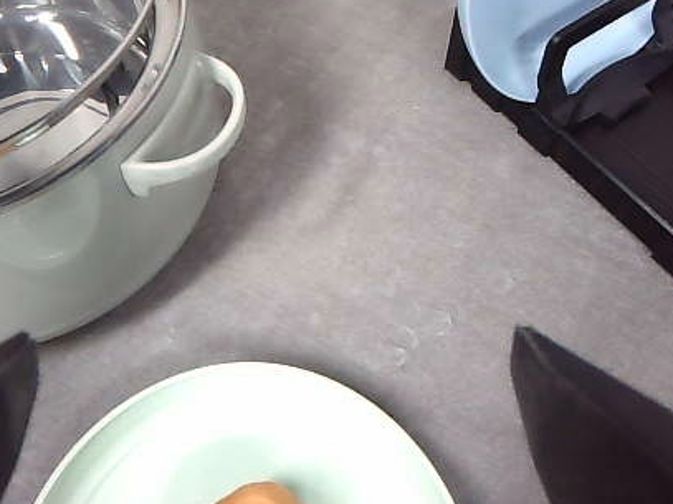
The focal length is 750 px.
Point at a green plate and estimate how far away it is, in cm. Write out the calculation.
Location: (212, 430)
Opposite edges: (57, 468), (434, 468)
Apparent size = 434 - 57 = 377 px
Actual size ≈ 17.0 cm
Depth = focal length · actual size / apparent size = 750 · 17.0 / 377 = 33.8 cm
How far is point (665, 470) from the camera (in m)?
0.084
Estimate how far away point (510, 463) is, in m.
0.361
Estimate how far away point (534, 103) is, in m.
0.447
